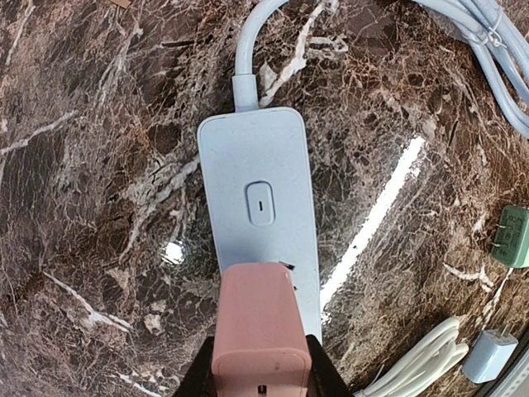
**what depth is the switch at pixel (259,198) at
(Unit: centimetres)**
Roughly 11.4cm from the viewpoint.

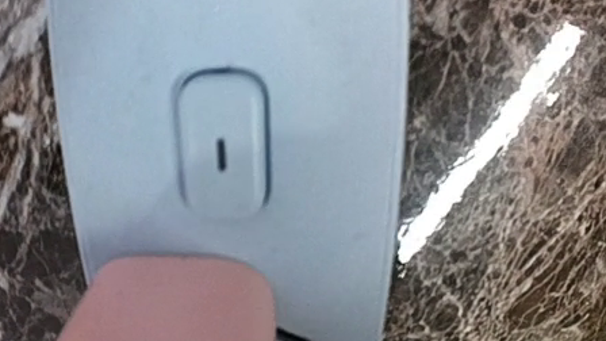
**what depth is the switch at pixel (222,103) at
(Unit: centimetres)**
Roughly 5.3cm from the viewpoint.

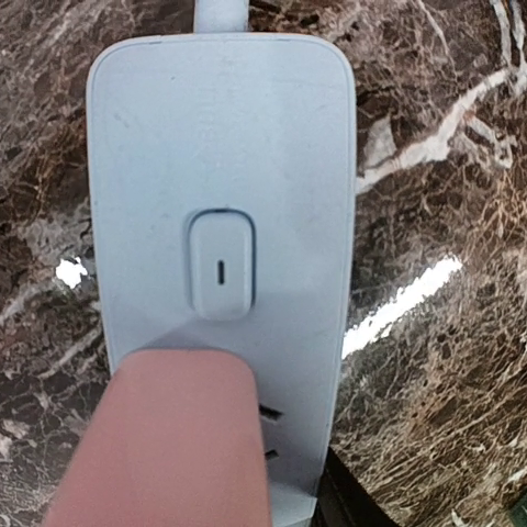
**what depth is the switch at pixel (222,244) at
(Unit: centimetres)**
Roughly 5.9cm from the viewpoint.

